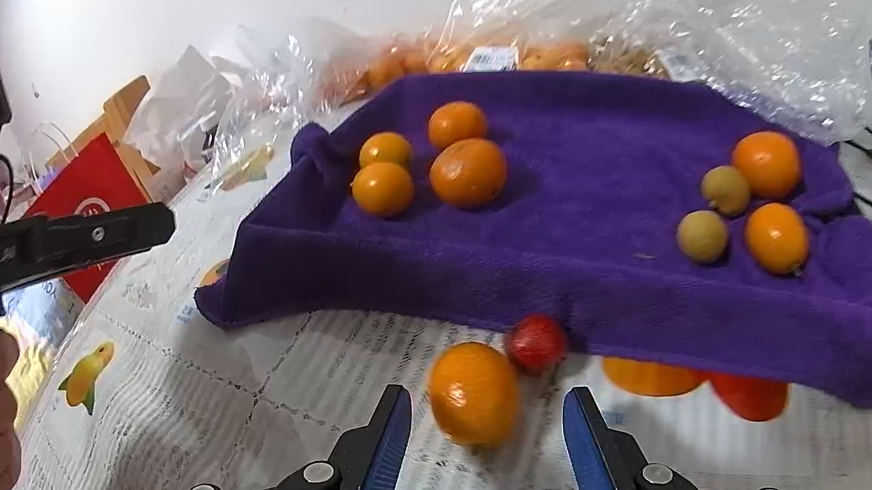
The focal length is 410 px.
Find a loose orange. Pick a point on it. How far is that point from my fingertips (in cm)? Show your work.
Where the fingertips would meet: pixel (488, 405), depth ≈ 12.9 cm
Loose orange: pixel (475, 393), depth ≈ 12.2 cm
Forward = object depth - fingertip depth = 12.2 - 12.9 = -0.7 cm
Right of the fingertips ≈ -0.4 cm
Down from the fingertips ≈ -0.6 cm
Straight-line distance = √(forward² + right² + down²) = √((-0.7)² + (-0.4)² + (-0.6)²) = 1.0 cm
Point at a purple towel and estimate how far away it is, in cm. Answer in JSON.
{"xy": [544, 267], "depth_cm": 13.9}
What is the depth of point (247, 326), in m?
0.19
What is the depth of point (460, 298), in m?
0.16
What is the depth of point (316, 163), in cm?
23.6
